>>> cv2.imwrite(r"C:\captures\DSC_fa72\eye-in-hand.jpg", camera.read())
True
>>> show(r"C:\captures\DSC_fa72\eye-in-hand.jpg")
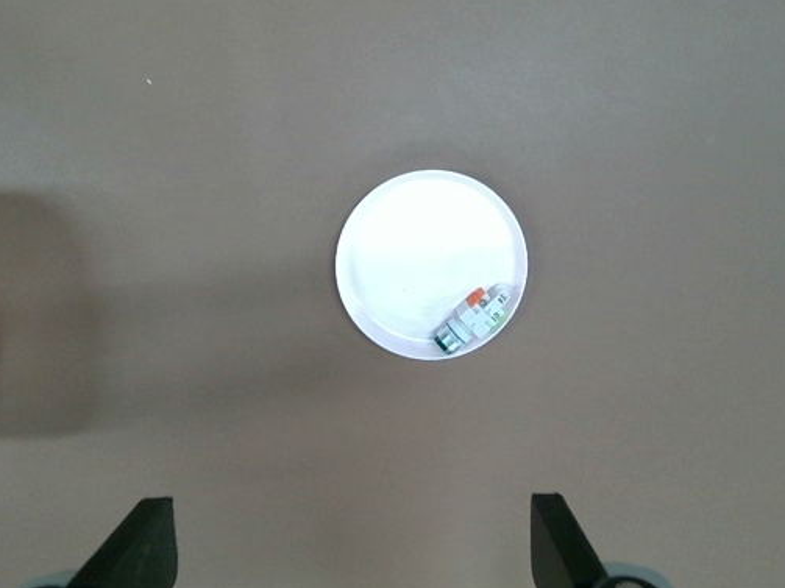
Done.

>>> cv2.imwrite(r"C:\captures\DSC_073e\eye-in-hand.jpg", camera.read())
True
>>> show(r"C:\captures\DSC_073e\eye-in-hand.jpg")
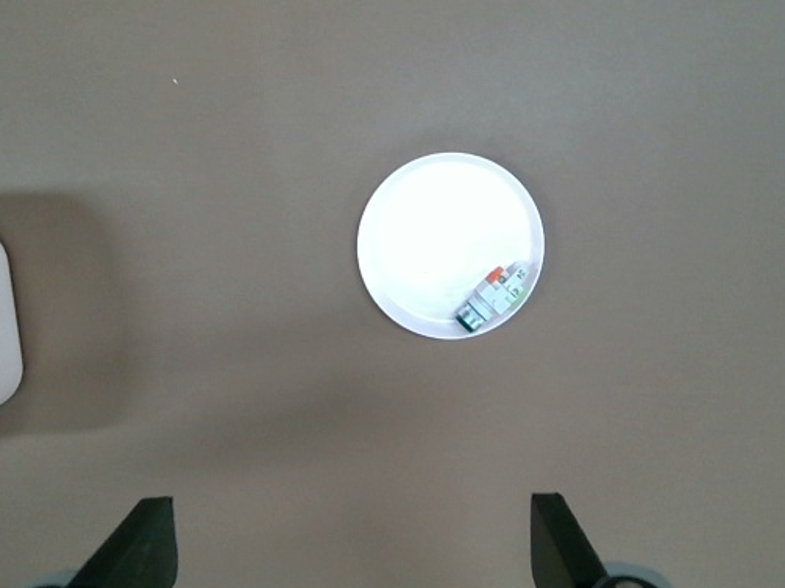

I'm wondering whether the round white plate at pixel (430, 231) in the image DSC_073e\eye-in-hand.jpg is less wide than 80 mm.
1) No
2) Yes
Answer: 1
